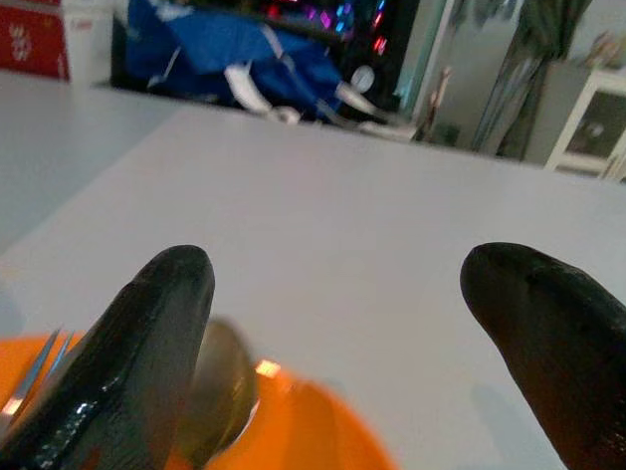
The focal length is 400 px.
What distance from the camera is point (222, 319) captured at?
0.193 metres

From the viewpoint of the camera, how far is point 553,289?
7.5 centimetres

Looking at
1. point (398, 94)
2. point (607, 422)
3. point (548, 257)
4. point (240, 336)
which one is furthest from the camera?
point (398, 94)

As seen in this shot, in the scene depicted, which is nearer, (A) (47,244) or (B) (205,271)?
(B) (205,271)

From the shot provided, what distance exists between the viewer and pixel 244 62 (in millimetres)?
651

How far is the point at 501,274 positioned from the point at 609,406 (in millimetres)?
34

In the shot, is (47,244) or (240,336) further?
(47,244)

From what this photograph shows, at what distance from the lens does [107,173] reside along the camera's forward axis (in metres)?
0.323

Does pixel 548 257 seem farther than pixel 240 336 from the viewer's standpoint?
No

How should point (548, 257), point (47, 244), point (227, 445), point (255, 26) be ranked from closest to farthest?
point (548, 257)
point (227, 445)
point (47, 244)
point (255, 26)

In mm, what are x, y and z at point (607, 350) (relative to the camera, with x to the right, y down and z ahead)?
(46, 18, 62)

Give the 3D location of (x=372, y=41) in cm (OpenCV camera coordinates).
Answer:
(14.8, -47.9, 98.0)

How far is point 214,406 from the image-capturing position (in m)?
0.148

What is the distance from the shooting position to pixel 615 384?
0.199 feet

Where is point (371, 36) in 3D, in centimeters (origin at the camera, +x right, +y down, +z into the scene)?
(14.8, -50.1, 99.9)

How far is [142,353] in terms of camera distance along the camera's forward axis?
6.3cm

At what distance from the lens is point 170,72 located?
2.153ft

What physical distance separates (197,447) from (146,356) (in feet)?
0.301

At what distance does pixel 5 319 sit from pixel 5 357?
1.29 inches

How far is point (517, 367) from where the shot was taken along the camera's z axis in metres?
0.086

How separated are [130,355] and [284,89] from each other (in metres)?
0.685

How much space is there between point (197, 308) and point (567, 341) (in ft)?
0.238

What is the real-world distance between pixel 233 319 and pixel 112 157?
236 millimetres
